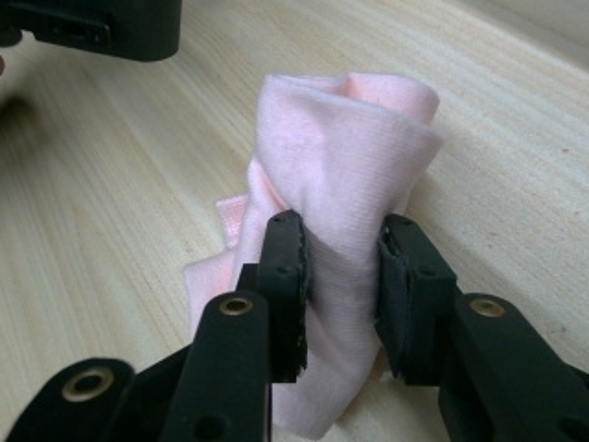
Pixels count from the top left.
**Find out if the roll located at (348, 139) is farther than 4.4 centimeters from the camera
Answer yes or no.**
Yes

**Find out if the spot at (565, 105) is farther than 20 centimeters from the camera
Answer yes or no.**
No

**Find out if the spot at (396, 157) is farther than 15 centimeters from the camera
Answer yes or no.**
No

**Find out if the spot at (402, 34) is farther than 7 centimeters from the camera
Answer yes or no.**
Yes

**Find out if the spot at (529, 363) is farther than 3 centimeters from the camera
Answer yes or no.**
Yes

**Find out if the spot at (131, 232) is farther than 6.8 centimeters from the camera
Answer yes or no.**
Yes

